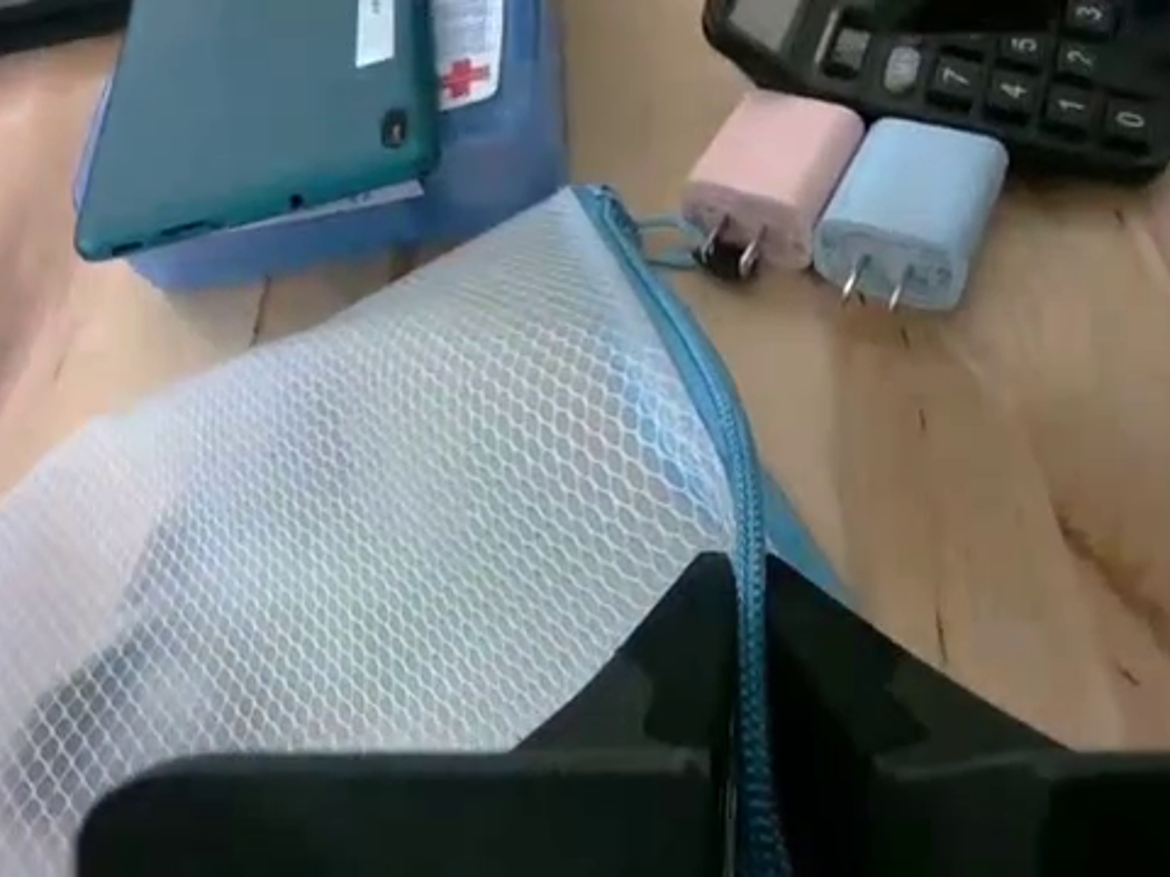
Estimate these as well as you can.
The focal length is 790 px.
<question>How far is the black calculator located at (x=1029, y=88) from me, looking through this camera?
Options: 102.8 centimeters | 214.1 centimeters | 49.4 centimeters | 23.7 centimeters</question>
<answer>23.7 centimeters</answer>
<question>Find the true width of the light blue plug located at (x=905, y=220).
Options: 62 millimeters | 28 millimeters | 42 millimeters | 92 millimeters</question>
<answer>42 millimeters</answer>
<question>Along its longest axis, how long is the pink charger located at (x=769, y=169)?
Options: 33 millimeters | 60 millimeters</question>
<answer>60 millimeters</answer>
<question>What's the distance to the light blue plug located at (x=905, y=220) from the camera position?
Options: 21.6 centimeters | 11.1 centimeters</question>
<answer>21.6 centimeters</answer>
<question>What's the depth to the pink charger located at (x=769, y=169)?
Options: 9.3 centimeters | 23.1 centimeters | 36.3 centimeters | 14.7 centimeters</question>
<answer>23.1 centimeters</answer>
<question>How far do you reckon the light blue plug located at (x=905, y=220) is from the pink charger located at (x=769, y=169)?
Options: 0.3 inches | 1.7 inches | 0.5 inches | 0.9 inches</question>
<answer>1.7 inches</answer>
